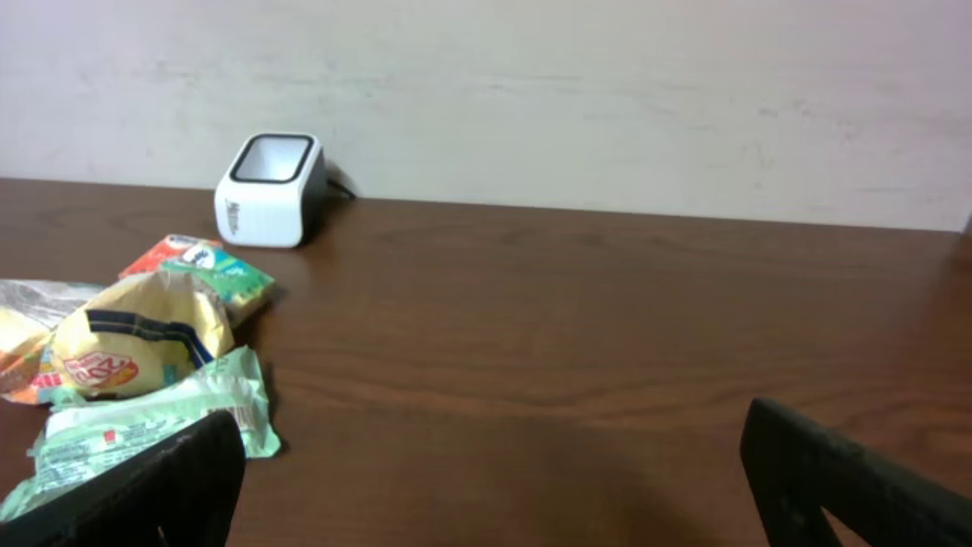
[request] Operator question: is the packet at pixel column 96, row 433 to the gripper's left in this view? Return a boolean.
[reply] True
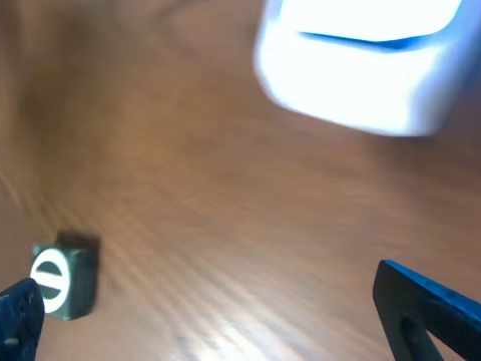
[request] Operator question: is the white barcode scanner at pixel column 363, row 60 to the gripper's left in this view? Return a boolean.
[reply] False
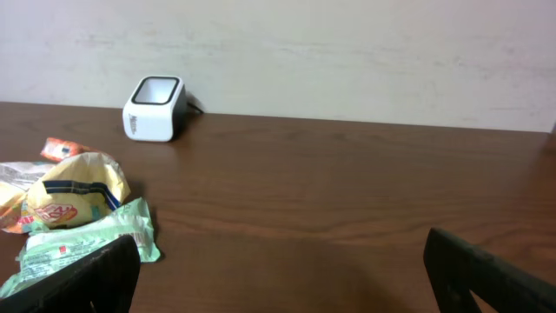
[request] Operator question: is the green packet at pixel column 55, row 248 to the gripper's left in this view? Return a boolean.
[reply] True
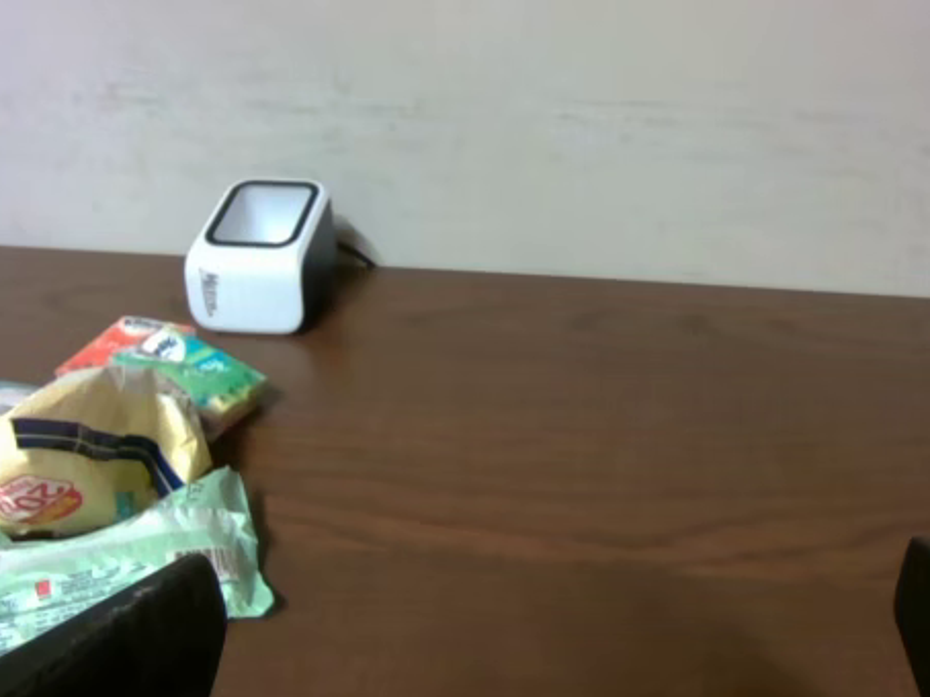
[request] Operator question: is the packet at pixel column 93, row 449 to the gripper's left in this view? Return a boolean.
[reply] True
